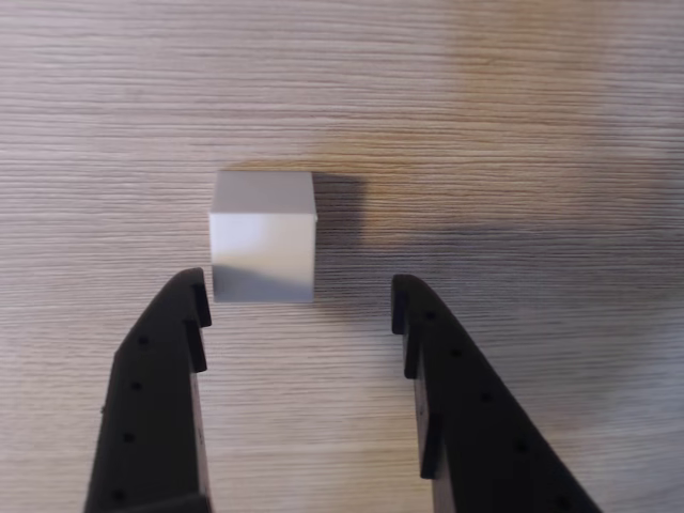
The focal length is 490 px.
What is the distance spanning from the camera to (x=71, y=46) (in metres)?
0.113

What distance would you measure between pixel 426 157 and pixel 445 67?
0.027m

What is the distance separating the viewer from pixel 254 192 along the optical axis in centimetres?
12.1

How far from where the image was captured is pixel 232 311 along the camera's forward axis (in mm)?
152

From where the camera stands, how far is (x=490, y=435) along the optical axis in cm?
7.2

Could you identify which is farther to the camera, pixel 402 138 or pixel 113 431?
pixel 402 138

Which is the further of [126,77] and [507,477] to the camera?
[126,77]

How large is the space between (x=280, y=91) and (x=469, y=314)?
0.093 m

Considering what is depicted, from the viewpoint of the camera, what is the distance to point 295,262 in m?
0.114

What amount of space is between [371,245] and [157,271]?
66 mm

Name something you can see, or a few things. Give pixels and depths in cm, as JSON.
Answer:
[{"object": "white block", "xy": [263, 236], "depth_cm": 11.1}]

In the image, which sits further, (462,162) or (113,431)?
(462,162)

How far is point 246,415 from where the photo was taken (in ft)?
0.556

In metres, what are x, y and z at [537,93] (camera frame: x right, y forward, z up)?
(0.061, 0.129, 0.044)

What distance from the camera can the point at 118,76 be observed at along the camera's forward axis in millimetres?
118

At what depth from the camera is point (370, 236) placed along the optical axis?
14.5 cm

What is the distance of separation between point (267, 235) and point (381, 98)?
0.164ft

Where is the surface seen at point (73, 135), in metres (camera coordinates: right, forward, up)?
(-0.076, 0.123, 0.031)
